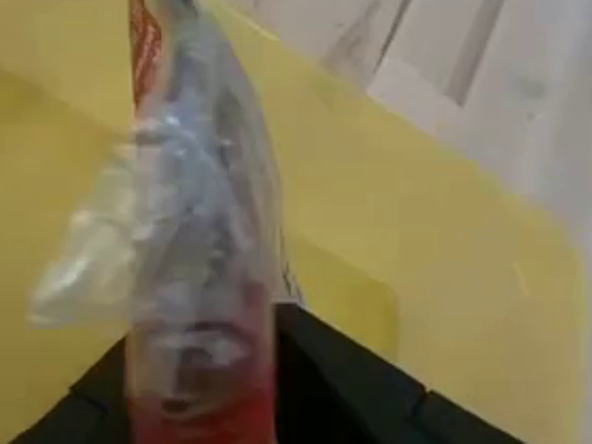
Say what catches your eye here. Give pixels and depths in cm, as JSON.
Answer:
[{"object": "packet", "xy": [194, 245], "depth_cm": 6.8}]

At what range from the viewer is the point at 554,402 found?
0.293 m

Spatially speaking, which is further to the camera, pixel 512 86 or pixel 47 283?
pixel 512 86

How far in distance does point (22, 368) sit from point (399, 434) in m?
0.140

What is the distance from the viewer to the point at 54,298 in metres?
0.184

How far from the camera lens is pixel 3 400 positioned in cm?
17.4

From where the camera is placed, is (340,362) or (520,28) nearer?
(340,362)

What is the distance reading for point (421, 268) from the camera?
0.892 ft

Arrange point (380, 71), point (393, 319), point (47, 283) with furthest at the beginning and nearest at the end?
point (380, 71) → point (393, 319) → point (47, 283)

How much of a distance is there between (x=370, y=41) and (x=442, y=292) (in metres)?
0.105

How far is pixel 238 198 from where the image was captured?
72 millimetres

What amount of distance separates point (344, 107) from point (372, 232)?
50mm

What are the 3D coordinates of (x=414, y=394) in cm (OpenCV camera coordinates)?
(1.2, 1.9, 7.8)

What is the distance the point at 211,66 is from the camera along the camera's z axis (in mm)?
78

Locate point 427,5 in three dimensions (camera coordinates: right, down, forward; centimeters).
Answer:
(5.7, -9.6, 31.9)

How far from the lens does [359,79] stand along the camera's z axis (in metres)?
0.282

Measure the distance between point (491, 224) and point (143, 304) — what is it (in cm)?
25.3

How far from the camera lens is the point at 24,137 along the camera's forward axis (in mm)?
196
